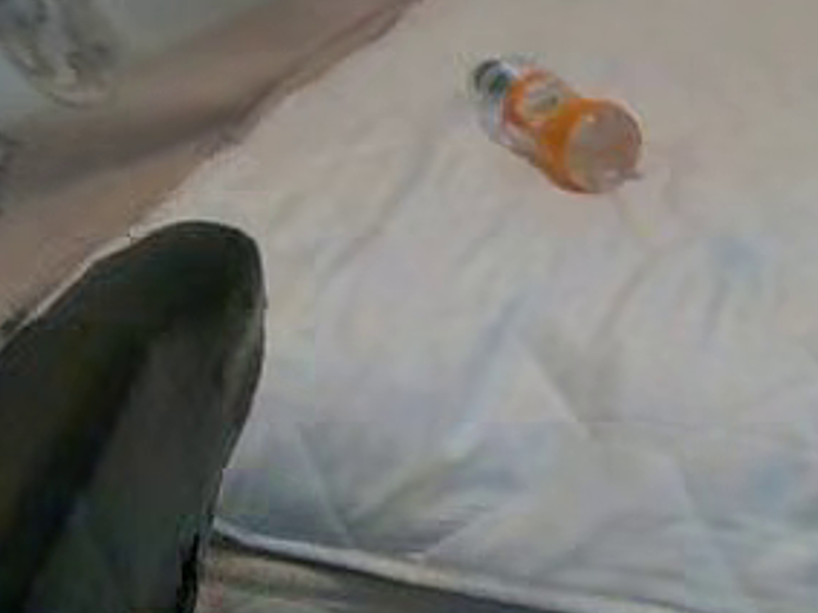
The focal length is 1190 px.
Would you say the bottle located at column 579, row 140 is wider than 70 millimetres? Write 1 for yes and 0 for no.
0
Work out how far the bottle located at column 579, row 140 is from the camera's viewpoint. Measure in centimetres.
72.9 centimetres.
